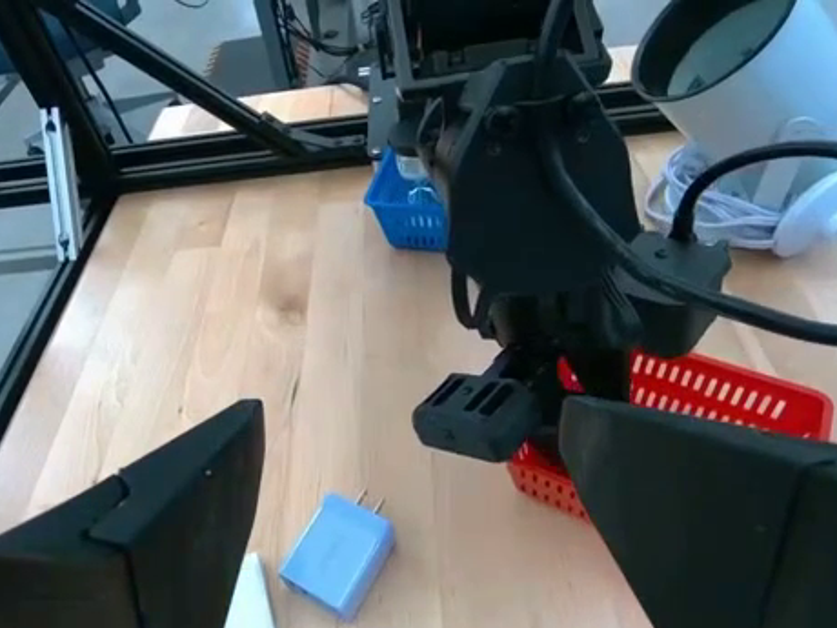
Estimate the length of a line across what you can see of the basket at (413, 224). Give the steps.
Real span ≈ 8.4 cm
Edge pixels: (373, 178), (439, 251)
Apparent span = √((439 − 373)² + (251 − 178)²) = 98 px
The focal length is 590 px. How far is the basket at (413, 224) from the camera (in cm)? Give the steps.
Distance = focal length × real span ÷ apparent span = 590 × 8.4 ÷ 98 = 50.6 cm
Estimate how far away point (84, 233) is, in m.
0.617
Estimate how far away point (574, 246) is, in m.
0.198
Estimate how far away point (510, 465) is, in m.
0.341
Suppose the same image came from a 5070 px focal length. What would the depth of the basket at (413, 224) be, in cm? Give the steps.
Distance = focal length × real span ÷ apparent span = 5070 × 8.4 ÷ 98 = 434.6 cm
